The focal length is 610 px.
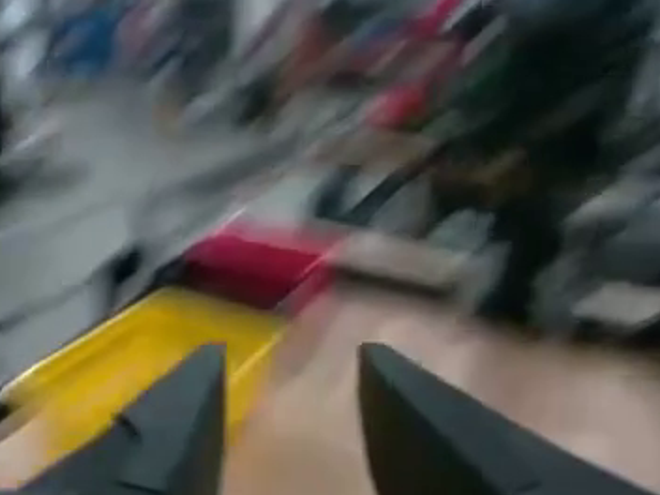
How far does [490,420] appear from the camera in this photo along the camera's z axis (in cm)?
7.7

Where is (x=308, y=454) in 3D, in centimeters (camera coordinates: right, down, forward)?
(-1.5, 13.6, 39.5)

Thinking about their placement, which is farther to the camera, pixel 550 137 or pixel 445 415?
pixel 550 137

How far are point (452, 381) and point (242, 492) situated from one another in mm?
275

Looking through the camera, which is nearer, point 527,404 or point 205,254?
point 527,404

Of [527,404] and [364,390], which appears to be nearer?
[364,390]

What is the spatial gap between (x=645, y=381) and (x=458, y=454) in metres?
0.629

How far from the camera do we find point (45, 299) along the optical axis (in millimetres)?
2181

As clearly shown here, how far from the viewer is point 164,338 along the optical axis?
46.6 centimetres

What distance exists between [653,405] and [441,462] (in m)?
0.586

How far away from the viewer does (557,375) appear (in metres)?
0.605

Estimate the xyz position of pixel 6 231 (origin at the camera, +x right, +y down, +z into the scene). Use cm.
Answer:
(-155.5, -7.9, 274.3)

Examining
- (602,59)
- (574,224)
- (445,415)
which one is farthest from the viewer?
(574,224)

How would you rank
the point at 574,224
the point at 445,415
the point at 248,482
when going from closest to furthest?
the point at 445,415 → the point at 248,482 → the point at 574,224

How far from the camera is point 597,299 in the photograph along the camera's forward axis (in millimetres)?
704

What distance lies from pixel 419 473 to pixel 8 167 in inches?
134.96

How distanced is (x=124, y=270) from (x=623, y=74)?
1.688 feet

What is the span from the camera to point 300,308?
0.654 metres

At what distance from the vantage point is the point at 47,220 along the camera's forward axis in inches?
115.30

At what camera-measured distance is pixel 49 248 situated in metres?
2.605

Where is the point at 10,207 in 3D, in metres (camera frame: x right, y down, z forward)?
(-1.701, -0.217, 3.042)

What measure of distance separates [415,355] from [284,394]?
0.190m

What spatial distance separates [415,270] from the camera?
751 millimetres
